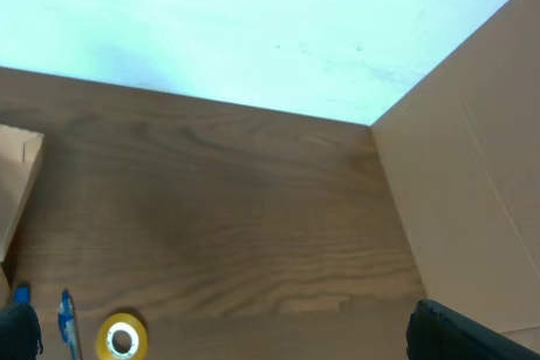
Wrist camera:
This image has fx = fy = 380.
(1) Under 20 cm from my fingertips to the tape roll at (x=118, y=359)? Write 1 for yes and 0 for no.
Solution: 0
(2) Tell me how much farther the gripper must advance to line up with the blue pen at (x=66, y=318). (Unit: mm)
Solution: About 243 mm.
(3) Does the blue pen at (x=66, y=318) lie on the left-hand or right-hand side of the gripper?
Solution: Left, judging by the image.
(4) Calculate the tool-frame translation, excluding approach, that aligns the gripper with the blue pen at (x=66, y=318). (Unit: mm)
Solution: The gripper should go 169 mm to the left and 222 mm down.
